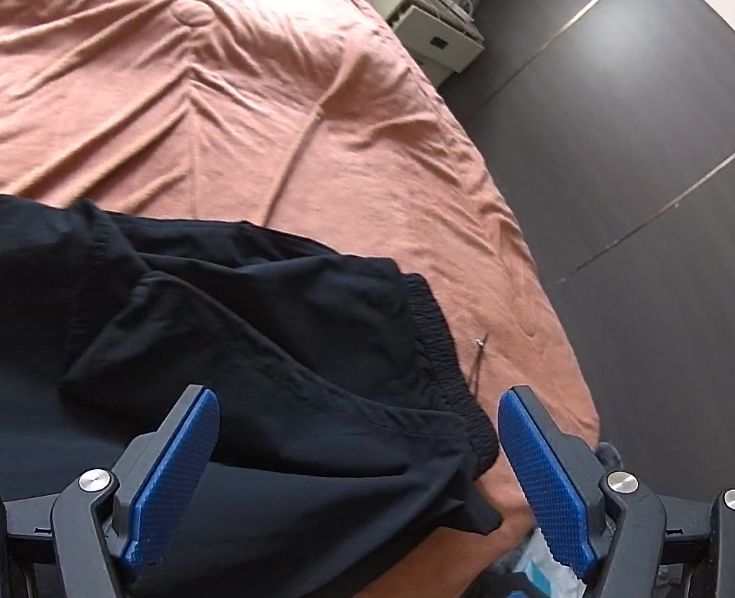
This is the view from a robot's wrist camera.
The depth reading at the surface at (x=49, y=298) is 178 millimeters.
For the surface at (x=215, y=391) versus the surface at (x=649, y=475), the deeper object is the surface at (x=649, y=475).
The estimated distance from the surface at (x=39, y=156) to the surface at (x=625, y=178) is 1302 millimeters.
